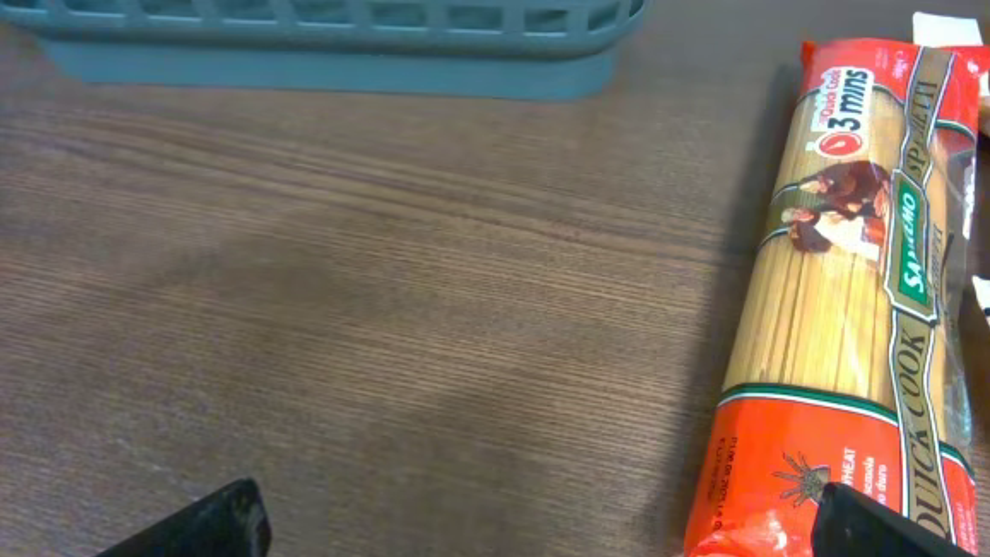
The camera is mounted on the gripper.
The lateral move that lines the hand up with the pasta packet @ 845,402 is 9.6 cm right.
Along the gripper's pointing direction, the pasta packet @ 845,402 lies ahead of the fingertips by 7.6 cm.
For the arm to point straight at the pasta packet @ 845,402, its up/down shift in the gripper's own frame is 3.0 cm down.
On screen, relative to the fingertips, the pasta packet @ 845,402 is higher.
